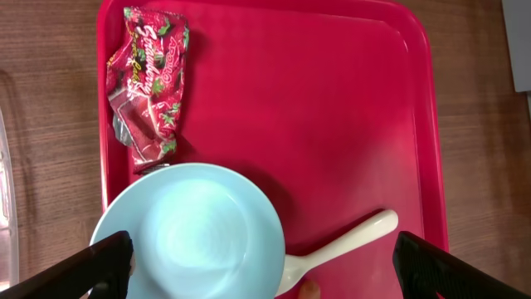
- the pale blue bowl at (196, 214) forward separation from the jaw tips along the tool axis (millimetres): 97
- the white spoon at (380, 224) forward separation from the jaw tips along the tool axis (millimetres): 122
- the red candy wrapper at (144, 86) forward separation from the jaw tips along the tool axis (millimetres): 128
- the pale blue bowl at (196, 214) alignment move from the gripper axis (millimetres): left by 54, down by 66
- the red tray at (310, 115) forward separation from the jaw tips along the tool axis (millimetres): 166
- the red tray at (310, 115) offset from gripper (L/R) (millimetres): right by 42
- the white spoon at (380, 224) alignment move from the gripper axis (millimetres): right by 107, down by 99
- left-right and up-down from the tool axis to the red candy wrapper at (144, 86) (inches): left by 3.5, up by 1.1
